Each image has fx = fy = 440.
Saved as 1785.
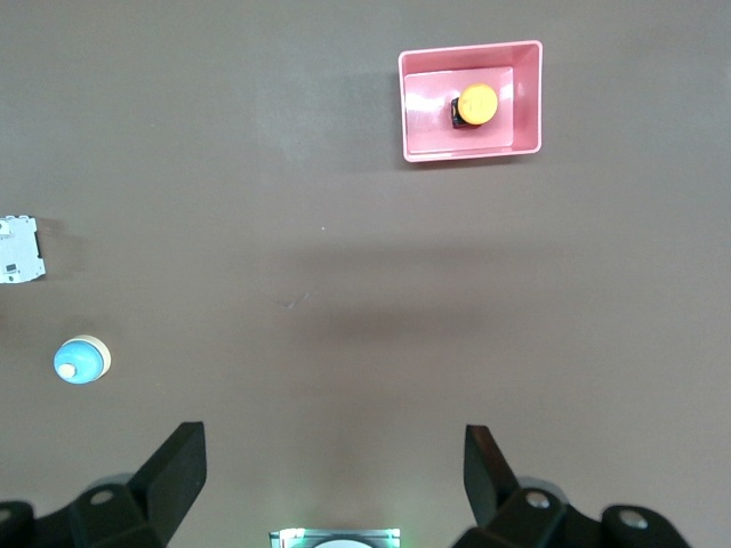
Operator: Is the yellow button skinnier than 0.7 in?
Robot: no
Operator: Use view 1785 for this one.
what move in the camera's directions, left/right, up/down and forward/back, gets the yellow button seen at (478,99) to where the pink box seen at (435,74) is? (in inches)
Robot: left 1.2 in, then up 2.2 in, then forward 2.7 in
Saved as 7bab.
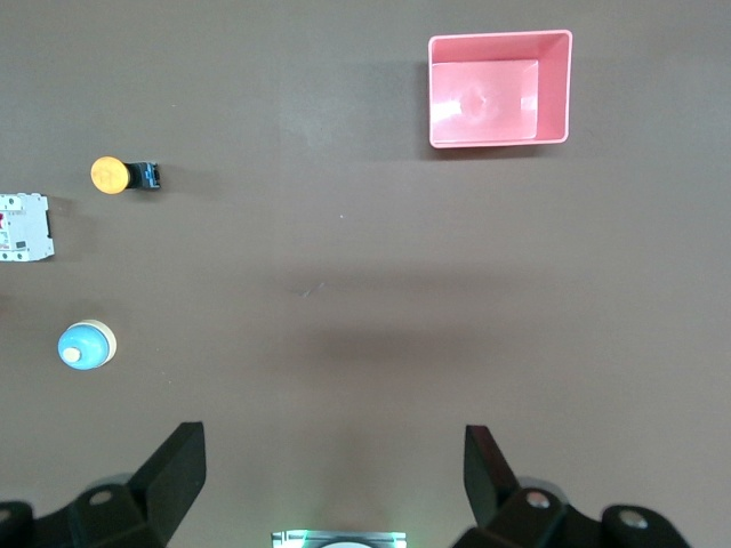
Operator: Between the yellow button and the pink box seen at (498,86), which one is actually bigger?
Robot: the pink box
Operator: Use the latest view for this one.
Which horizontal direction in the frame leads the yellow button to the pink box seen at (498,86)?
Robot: right
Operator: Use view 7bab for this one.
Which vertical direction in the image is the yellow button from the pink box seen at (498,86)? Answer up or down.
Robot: down
